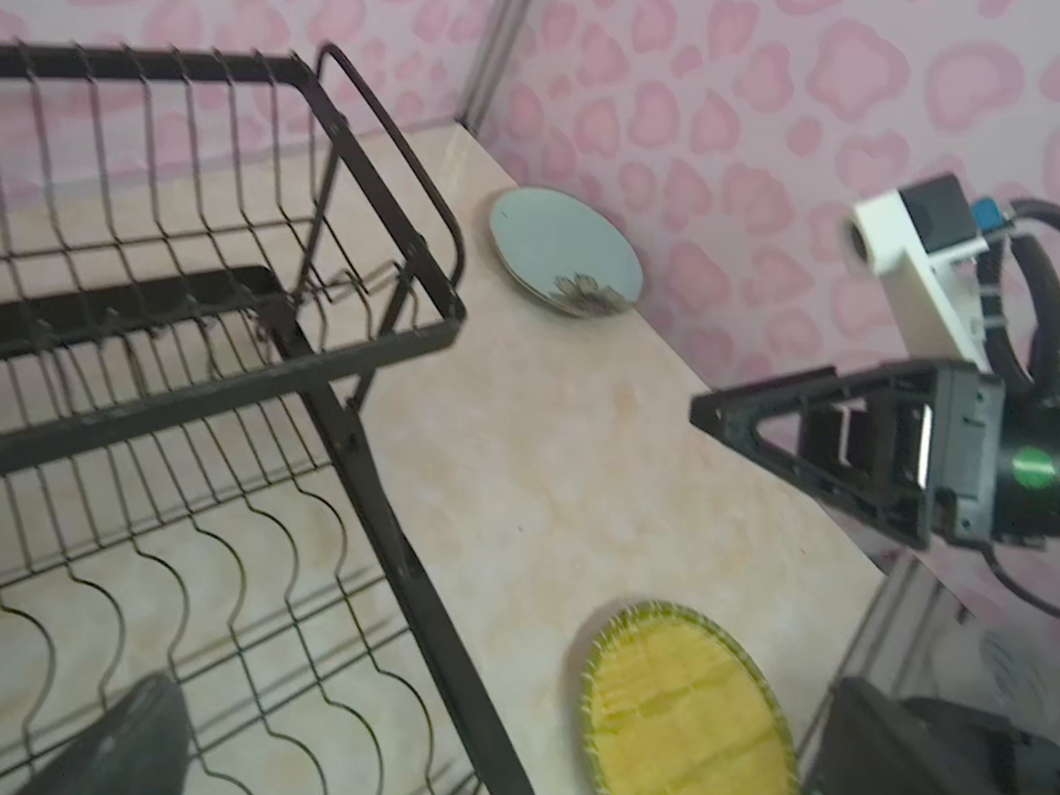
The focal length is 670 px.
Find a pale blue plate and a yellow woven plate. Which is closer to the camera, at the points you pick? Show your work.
Pale blue plate: at (565, 251), depth ≈ 81.0 cm
Yellow woven plate: at (685, 729), depth ≈ 49.2 cm
Depths: 49.2 < 81.0
Answer: yellow woven plate
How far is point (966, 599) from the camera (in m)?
0.694
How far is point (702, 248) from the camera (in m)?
0.788
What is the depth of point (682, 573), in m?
0.586
